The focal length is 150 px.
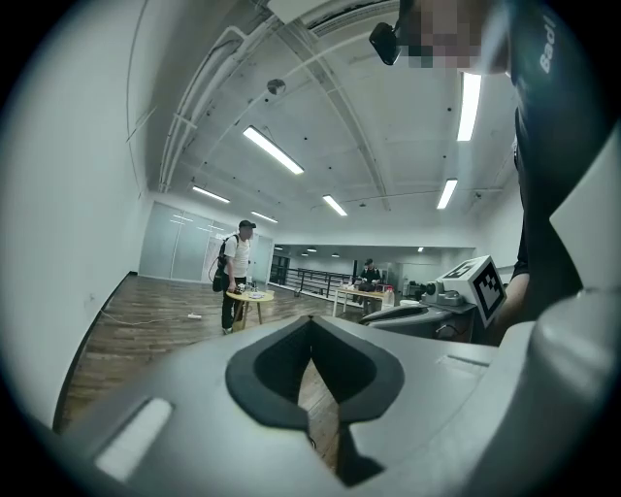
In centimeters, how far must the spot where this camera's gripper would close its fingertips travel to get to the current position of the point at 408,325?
11.3

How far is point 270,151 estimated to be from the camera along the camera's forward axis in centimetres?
194.6

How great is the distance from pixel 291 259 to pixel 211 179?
14.285 feet

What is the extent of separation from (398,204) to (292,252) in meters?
4.464

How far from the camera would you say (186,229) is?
4.016m

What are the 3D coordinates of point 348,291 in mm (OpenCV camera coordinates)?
(901, 1049, 3150)

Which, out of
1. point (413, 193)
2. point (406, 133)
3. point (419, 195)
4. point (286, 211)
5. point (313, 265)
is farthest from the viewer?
point (286, 211)

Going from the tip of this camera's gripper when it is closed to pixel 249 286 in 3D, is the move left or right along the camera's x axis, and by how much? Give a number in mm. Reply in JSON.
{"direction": "left", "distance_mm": 735}

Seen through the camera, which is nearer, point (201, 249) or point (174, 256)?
point (174, 256)

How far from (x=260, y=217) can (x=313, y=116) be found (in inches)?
192.73

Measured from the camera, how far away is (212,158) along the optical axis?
3262mm

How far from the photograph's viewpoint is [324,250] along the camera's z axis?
18.635 ft

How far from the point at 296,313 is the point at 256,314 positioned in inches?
37.91

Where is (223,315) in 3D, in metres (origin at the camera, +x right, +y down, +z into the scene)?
(-1.217, 1.016, 1.808)

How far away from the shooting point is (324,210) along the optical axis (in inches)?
224.44

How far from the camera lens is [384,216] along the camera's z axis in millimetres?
4467

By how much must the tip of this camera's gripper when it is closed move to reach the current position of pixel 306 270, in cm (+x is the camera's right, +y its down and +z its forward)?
(-11.3, 95.6, 569.3)

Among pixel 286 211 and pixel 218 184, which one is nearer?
pixel 218 184

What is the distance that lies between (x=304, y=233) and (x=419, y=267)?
463.5cm

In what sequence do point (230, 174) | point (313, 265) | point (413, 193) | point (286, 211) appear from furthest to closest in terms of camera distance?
point (286, 211), point (313, 265), point (230, 174), point (413, 193)

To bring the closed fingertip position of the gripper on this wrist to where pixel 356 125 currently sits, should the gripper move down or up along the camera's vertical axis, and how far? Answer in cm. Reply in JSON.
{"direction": "up", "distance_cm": 186.3}

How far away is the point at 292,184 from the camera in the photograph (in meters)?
4.321

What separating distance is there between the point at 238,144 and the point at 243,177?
4.803 ft

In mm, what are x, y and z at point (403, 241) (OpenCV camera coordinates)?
(2875, -121, 4015)

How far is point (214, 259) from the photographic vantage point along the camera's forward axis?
15.874ft

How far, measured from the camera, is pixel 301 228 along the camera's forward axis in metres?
6.132
